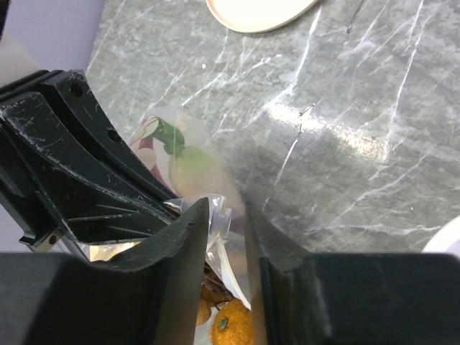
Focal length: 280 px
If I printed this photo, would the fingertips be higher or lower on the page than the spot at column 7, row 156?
The fingertips are lower in the photo.

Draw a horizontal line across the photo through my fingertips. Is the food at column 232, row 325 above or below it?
The food at column 232, row 325 appears below the fingertips in the photo.

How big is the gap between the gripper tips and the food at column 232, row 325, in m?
0.113 m from the fingertips.

